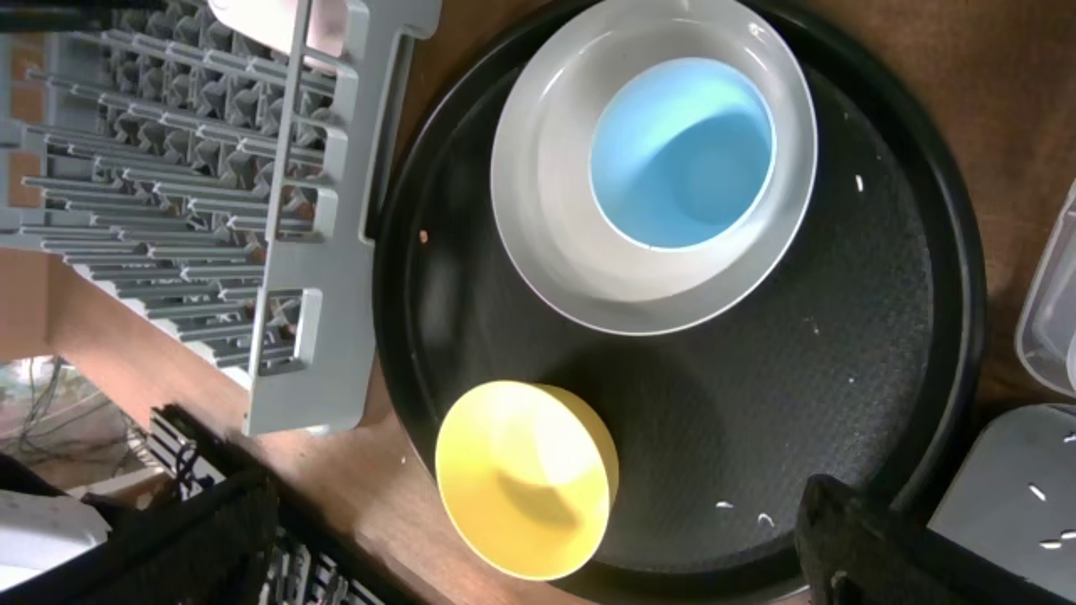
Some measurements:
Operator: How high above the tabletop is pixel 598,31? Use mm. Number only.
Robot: 16
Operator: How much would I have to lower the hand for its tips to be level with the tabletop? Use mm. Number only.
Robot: 238
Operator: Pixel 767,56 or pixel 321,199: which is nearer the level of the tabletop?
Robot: pixel 767,56
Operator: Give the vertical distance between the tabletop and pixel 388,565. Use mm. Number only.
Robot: 0
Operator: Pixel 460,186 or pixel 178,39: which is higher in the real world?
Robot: pixel 178,39
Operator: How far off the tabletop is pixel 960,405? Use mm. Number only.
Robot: 20
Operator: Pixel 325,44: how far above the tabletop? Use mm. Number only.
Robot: 76
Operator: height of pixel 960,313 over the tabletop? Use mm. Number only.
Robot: 16
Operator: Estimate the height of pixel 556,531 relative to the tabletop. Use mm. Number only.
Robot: 20
